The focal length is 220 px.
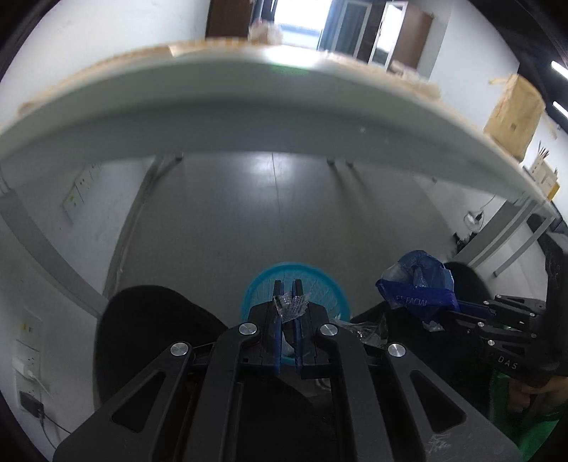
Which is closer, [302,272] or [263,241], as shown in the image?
[302,272]

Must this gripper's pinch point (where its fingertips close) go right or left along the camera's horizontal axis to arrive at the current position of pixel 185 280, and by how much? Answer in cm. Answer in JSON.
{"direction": "left", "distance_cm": 37.8}

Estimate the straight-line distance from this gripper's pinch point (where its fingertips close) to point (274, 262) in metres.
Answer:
0.74

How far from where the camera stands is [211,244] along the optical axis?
0.86 metres

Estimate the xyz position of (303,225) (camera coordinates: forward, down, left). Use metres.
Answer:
(1.014, -0.047, -0.078)

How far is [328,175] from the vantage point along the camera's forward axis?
4.339 feet

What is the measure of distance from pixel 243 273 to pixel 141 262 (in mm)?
433

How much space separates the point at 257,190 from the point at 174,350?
1.10m

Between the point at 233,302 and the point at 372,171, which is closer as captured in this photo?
the point at 233,302

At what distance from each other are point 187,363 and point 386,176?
170.3 centimetres

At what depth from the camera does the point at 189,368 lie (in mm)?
60

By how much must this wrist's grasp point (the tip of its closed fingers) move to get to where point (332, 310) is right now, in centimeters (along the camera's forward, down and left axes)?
(44.2, 17.2, -12.7)

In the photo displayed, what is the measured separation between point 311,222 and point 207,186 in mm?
571

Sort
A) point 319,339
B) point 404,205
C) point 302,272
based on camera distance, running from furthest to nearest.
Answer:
1. point 404,205
2. point 302,272
3. point 319,339

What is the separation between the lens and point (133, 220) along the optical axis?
828mm

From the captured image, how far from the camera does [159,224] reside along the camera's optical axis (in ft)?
2.86

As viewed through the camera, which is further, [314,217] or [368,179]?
[368,179]

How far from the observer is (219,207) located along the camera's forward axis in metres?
1.00

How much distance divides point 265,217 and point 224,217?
186mm

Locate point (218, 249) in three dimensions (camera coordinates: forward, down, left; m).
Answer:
(0.856, 0.054, 0.276)

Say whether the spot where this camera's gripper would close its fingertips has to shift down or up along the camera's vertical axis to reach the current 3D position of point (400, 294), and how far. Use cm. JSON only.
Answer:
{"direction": "down", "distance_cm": 3.5}

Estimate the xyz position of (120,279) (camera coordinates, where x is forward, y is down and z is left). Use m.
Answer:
(0.664, 0.173, 0.658)

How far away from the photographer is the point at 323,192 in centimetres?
120.1

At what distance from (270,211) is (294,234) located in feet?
0.55

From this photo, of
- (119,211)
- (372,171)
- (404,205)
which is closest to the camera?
(119,211)

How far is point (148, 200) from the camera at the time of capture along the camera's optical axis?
37.13 inches

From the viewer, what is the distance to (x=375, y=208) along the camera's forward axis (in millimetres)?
1201
